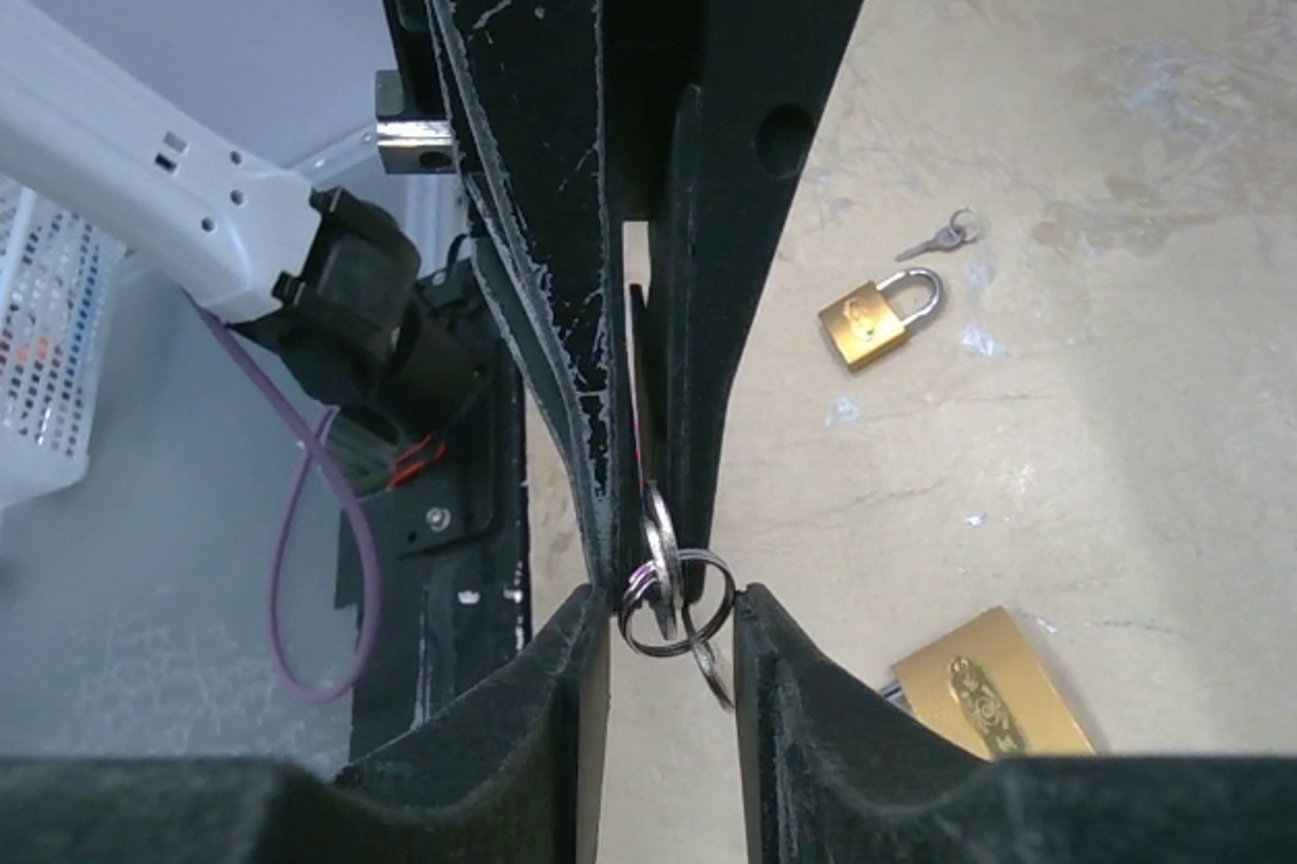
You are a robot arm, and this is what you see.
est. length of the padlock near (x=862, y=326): 2.3 inches
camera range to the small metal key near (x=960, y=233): 17.2 inches
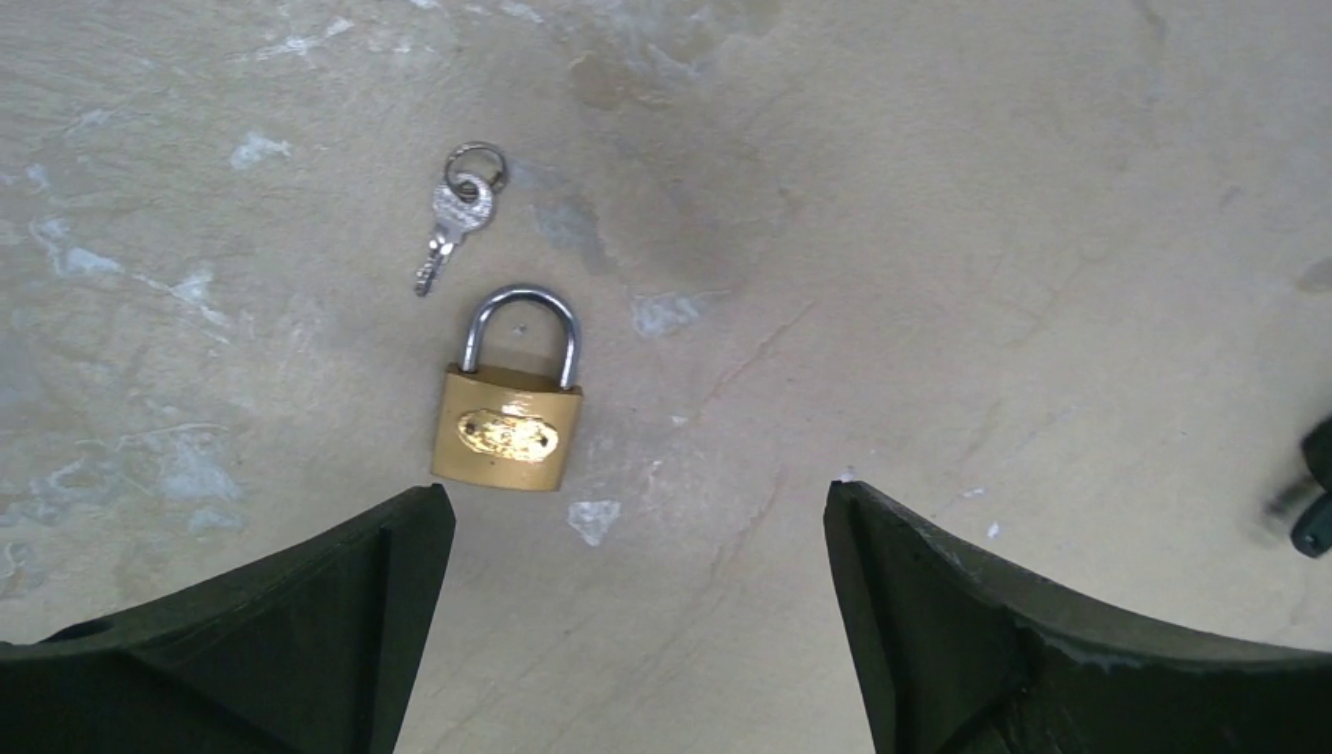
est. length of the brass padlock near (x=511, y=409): 2.2 inches
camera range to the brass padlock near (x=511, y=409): 7.2 inches
